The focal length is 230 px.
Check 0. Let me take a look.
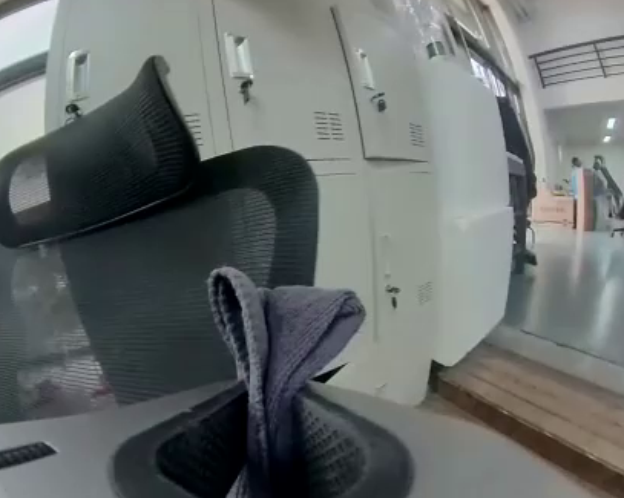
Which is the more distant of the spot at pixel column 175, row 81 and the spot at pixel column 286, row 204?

spot at pixel column 175, row 81

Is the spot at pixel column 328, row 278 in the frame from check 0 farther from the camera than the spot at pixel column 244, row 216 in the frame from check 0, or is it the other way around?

spot at pixel column 328, row 278 in the frame from check 0

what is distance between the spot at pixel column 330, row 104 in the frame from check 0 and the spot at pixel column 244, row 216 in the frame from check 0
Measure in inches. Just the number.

16.3

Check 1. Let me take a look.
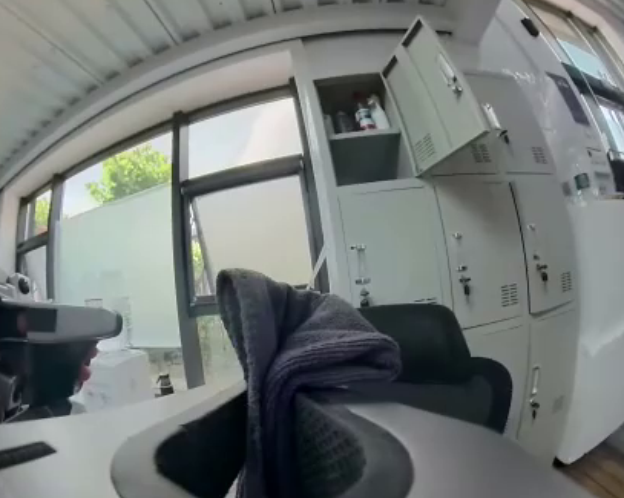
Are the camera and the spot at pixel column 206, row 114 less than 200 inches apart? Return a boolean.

True

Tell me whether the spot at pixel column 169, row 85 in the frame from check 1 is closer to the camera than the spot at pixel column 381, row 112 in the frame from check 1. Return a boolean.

False

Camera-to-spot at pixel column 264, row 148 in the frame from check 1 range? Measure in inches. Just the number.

62.8

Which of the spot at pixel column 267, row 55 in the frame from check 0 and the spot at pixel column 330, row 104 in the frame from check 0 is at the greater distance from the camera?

spot at pixel column 330, row 104 in the frame from check 0

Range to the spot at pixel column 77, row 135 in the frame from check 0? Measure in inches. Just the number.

7.2

